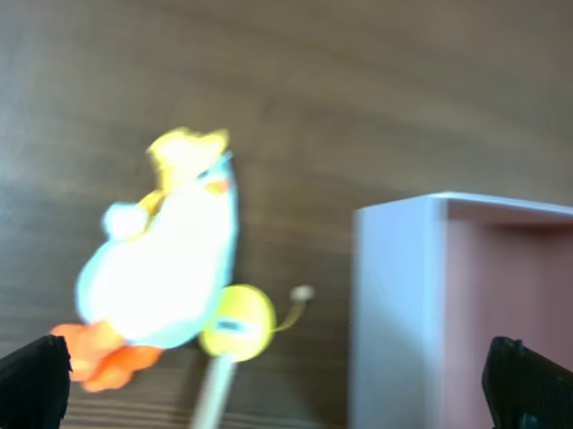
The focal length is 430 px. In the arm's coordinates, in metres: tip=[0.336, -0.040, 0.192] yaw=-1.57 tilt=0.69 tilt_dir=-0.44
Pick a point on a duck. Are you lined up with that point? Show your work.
Duck: at (155, 276)
Where the gripper would land if it went straight down: (189, 308)
Offset right in the image ≈ -0.018 m
Offset up in the image ≈ 0.017 m
Image right, in the arm's axes = (cos(yaw), sin(yaw)) = (cos(-1.57), sin(-1.57)) = (0.001, -1.000)
Image up, in the arm's axes = (-sin(yaw), cos(yaw)) = (1.000, 0.001)
Move = offset right × image right + offset up × image up = -0.018 × (0.001, -1.000) + 0.017 × (1.000, 0.001) = (0.017, 0.018) m
Goal = tip + move = (0.336, -0.040) + (0.017, 0.018) = (0.353, -0.022) m
Length of the move = √(0.017² + 0.018²) = 0.025 m
Lined up (within 0.02 m)? 0.025 ≥ 0.02, so no
